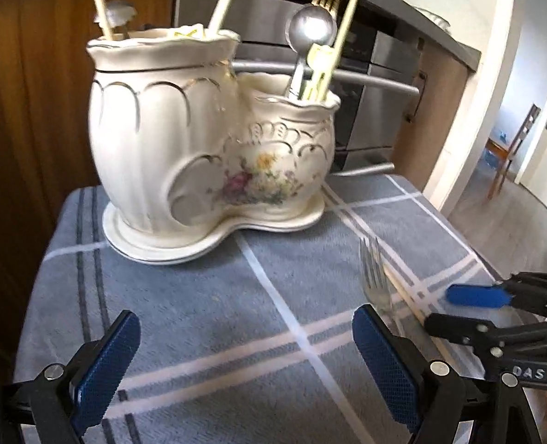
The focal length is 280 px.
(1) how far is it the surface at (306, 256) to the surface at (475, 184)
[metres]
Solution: 2.368 metres
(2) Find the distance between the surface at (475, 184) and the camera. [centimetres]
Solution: 189.5 centimetres
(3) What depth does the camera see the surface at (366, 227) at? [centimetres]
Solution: 27.4 centimetres
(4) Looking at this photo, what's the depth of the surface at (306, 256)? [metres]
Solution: 0.228 metres
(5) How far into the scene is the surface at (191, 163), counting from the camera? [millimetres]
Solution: 137 millimetres
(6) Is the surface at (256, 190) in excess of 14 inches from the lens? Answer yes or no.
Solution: no
